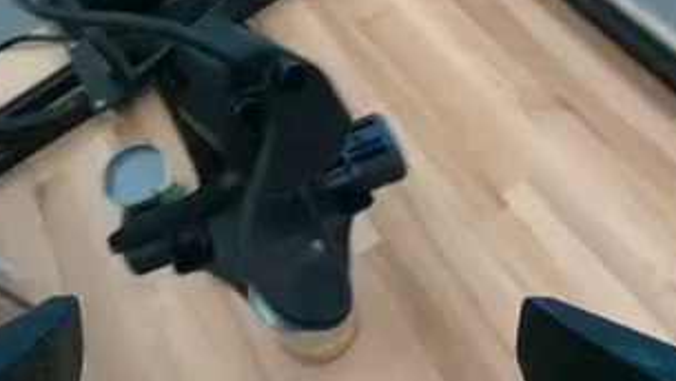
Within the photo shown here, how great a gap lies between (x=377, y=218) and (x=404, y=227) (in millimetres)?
24

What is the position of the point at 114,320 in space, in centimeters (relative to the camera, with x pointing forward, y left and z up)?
(62.5, 20.1, -11.6)

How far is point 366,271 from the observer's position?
0.60 meters

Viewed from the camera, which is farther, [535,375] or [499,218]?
[499,218]

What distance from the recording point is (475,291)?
56.9cm

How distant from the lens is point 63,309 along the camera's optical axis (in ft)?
0.31

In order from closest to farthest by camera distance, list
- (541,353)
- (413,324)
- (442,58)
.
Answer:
(541,353) → (413,324) → (442,58)

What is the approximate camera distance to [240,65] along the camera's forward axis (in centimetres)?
31.9

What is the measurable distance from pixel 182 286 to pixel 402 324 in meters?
0.20

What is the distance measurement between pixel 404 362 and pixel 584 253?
0.16 m

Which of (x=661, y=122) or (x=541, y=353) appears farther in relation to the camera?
(x=661, y=122)

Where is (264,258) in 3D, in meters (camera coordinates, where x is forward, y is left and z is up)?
(0.398, 0.042, -0.038)

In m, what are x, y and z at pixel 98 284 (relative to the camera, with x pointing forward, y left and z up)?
(0.648, 0.224, -0.088)

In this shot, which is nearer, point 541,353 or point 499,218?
point 541,353

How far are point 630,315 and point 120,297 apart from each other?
413mm

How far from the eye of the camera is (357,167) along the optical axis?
1.437 feet

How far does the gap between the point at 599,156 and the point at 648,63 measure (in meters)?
0.10

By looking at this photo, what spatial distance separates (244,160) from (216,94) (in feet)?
0.12

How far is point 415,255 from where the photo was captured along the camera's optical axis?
1.949 feet

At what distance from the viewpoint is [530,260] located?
1.877 ft

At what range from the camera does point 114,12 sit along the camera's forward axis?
1.110 feet

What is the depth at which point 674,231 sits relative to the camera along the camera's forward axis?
561 mm

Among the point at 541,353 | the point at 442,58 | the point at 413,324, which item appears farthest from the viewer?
the point at 442,58
